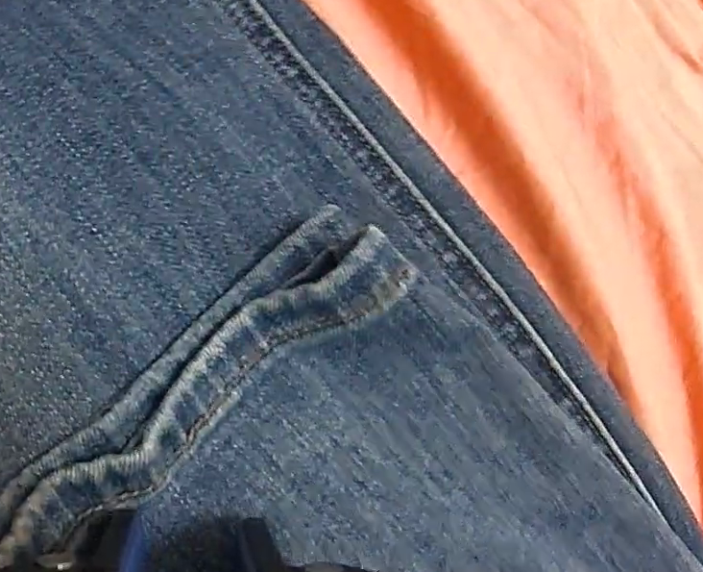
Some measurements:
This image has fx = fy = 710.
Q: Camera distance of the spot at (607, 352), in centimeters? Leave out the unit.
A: 23.3
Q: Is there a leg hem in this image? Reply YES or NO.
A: YES
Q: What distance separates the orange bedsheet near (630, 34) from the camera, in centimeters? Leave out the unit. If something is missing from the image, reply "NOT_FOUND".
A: 35.4
